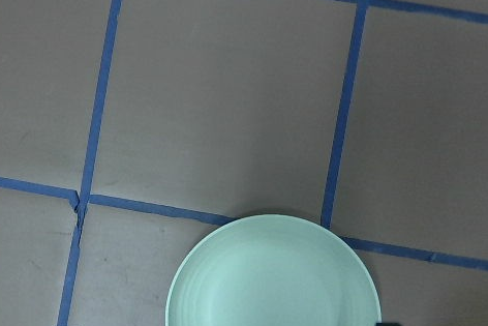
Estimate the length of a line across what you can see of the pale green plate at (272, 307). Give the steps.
Real span ~ 19.8 cm
Edges: (165, 314), (379, 314)
Span in the image = 379 - 165 = 214 px
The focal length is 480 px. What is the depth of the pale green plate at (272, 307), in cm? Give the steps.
Depth = focal length * real span / span in the image = 480 * 19.8 / 214 = 44.4 cm
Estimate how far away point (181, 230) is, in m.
0.477
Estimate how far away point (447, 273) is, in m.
0.465
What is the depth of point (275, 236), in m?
0.461
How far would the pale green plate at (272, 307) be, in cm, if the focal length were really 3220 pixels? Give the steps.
Depth = focal length * real span / span in the image = 3220 * 19.8 / 214 = 297.9 cm
